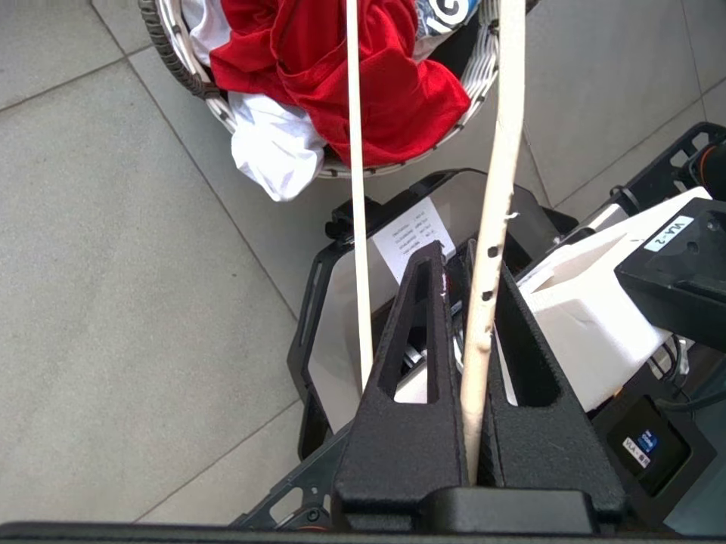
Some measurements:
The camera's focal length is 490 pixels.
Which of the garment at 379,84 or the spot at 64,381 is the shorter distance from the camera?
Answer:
garment at 379,84
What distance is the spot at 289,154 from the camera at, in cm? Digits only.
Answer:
48.4
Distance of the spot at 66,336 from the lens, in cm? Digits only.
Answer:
75.9
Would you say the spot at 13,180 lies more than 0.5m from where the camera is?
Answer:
yes
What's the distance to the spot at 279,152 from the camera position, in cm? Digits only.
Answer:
48.3
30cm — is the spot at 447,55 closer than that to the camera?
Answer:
no
